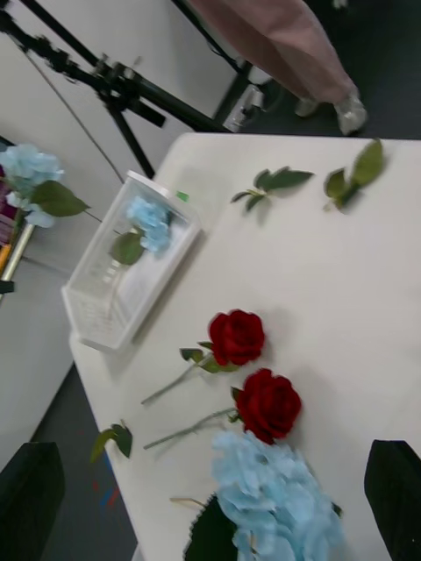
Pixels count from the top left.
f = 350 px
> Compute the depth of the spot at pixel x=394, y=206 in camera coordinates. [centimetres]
About 44.2 centimetres.
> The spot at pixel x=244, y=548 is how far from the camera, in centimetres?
About 29.8 centimetres.
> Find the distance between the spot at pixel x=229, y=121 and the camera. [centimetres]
About 231.0 centimetres.
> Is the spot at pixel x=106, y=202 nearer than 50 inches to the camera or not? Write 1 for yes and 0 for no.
0
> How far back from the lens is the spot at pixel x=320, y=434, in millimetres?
About 403 millimetres.
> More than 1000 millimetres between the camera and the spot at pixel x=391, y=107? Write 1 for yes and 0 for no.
1
